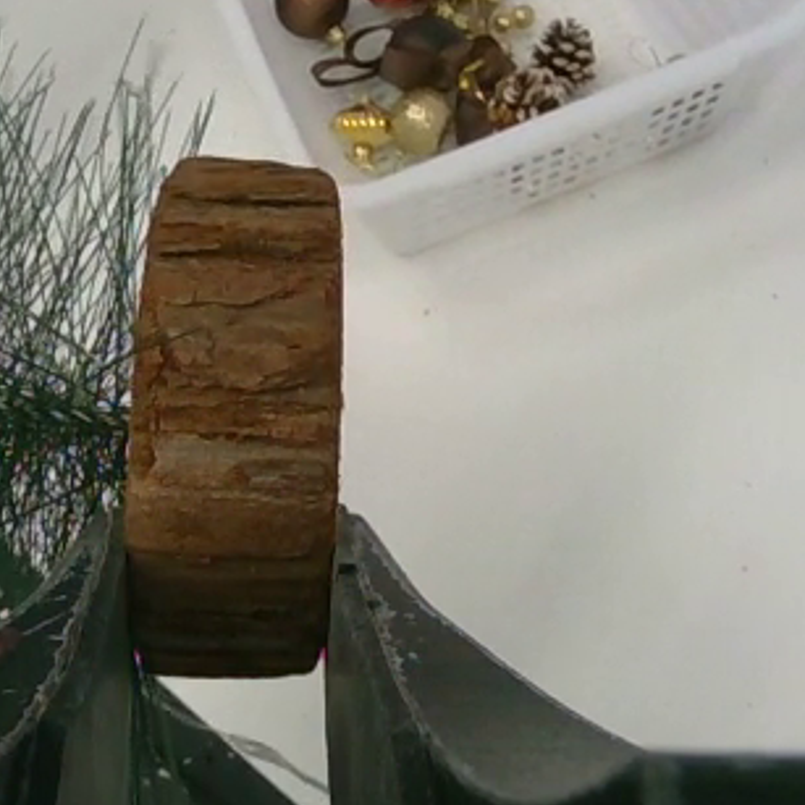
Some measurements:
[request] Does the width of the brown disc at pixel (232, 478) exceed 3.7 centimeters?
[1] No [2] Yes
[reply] [1] No
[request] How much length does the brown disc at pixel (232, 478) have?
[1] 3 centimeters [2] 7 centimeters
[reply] [2] 7 centimeters
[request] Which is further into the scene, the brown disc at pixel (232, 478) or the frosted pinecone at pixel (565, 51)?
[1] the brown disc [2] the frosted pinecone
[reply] [2] the frosted pinecone
